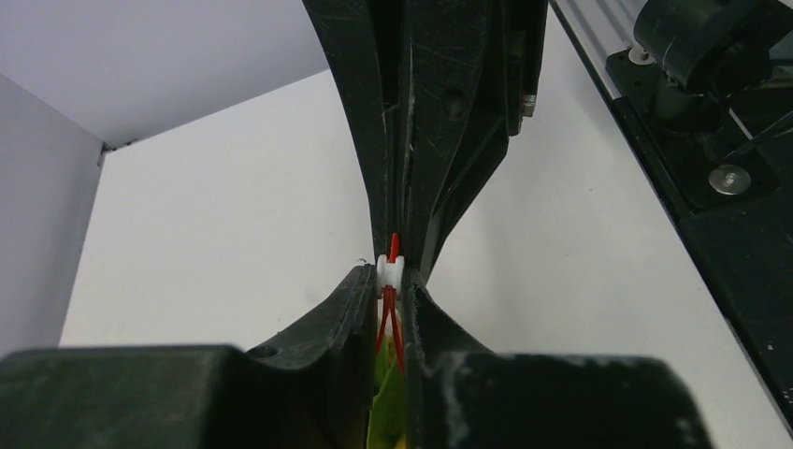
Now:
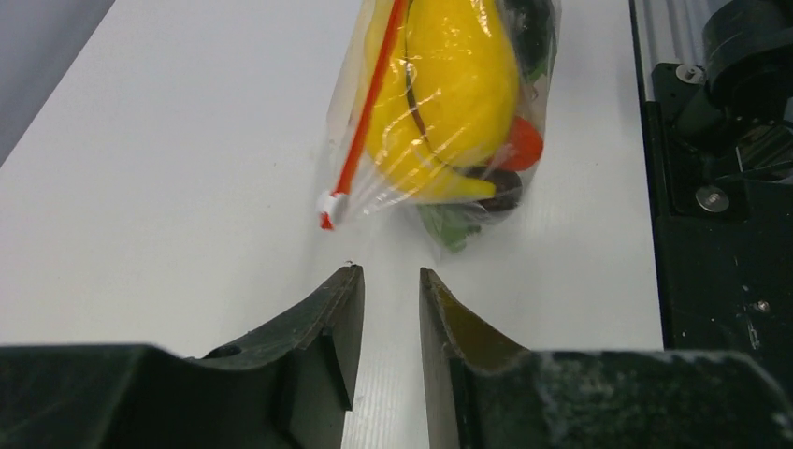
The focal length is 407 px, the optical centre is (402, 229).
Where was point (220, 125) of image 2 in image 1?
[217, 297]
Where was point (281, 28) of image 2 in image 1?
[240, 176]
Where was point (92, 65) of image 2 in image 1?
[90, 283]
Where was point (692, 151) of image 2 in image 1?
[684, 136]
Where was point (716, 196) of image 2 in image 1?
[733, 176]
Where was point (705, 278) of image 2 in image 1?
[763, 271]
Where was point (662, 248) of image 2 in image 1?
[700, 255]
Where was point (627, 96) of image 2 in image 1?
[591, 102]
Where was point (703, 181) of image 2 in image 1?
[711, 164]
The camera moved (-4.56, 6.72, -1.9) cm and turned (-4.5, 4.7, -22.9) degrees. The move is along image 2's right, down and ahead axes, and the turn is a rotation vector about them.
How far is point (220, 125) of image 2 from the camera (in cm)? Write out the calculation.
In image 1: (217, 297)
Lens distortion: small
Corrected for the turn = (217, 297) rotated by (4.5, -4.7, 22.9) degrees = (170, 181)
Parallax in y = 181 - 125 = 56 px
Pixels from centre = 181 - 229 = -48 px
Depth = (focal length * move down - pixels from centre * move ahead) / parallax = (407 * 6.72 - (-48) * (-1.9)) / 56 = (2735.04 - 91.2) / 56 = 2643.84 / 56 = 47.2 cm
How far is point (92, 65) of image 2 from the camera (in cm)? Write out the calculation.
In image 1: (90, 283)
Lens distortion: small
Corrected for the turn = (90, 283) rotated by (4.5, -4.7, 22.9) degrees = (43, 112)
Parallax in x = 43 - 92 = -49 px
Pixels from centre = 43 - 402 = -359 px
Depth = (focal length * move right - pixels from centre * move ahead) / parallax = (407 * (-4.56) - (-359) * (-1.9)) / (-49) = (-1855.92 - 682.1) / (-49) = -2538.02 / (-49) = 51.8 cm
